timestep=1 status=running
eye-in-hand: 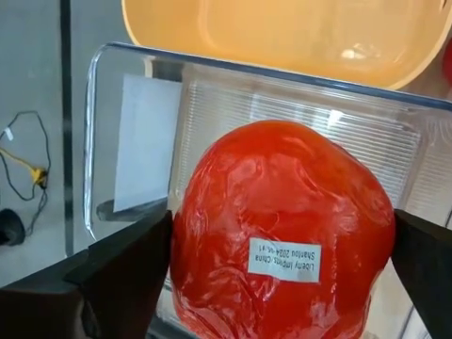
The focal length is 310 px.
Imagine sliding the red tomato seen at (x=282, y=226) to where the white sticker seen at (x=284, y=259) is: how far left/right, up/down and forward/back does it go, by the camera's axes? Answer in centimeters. right 0.1; down 0.9; back 0.1
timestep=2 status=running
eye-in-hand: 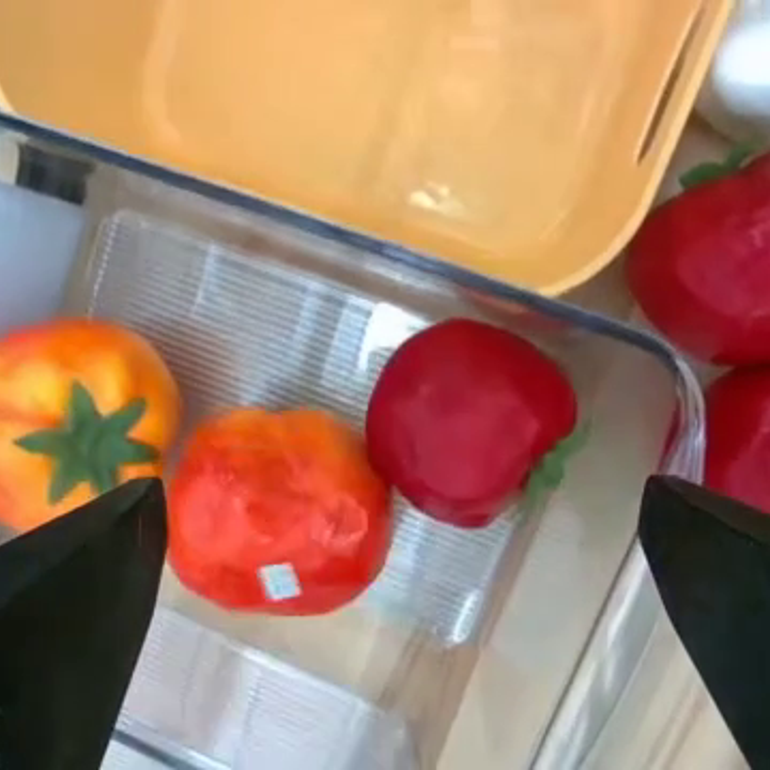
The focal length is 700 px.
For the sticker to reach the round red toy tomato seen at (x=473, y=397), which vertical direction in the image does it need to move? up
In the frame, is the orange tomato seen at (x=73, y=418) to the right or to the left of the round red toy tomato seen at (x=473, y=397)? left
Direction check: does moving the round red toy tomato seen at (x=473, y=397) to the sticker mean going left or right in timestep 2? left
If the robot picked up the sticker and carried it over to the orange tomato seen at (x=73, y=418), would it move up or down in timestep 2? up
